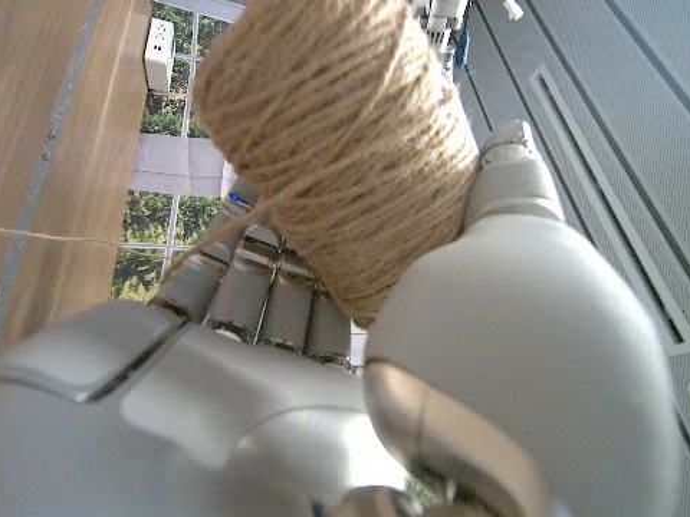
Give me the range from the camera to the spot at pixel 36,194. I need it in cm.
By my estimate, the spot at pixel 36,194 is 29.7 cm from the camera.
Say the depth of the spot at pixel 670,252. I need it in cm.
The spot at pixel 670,252 is at a depth of 112.8 cm.
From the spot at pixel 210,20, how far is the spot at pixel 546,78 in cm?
The spot at pixel 210,20 and the spot at pixel 546,78 sit about 146.9 cm from each other.
